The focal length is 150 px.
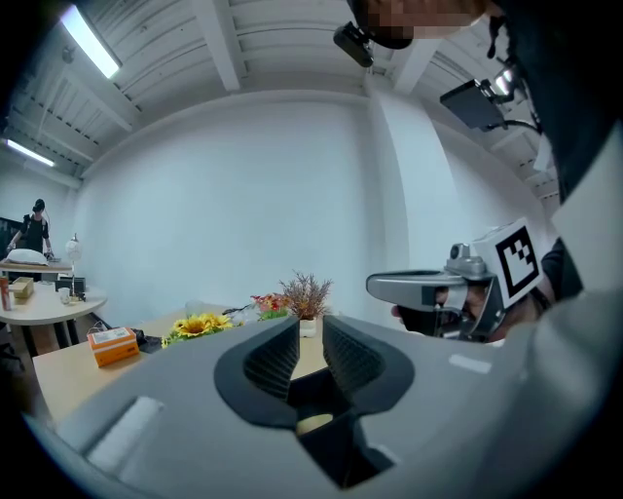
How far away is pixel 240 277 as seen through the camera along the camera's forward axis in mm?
903

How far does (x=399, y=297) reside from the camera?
0.12 m

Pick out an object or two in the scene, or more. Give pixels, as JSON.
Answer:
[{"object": "box", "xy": [310, 390]}]

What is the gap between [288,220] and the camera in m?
0.96

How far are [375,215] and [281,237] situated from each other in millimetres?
679

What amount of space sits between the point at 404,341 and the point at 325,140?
1.36 m

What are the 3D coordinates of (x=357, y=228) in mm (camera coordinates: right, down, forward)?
(322, -127, 978)

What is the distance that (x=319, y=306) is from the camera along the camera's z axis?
60.8 cm

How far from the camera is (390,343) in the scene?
6.5cm

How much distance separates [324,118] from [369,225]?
1.07 m

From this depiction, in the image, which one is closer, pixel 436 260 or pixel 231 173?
pixel 436 260

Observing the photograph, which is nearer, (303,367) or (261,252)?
(303,367)

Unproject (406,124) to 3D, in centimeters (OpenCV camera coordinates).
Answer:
(76.8, -99.0, 84.8)

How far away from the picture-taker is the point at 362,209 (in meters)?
1.00

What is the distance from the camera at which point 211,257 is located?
2.986 feet

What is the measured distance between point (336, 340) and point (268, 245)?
894 mm

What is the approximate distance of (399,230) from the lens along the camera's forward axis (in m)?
0.82

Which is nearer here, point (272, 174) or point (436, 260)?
point (436, 260)
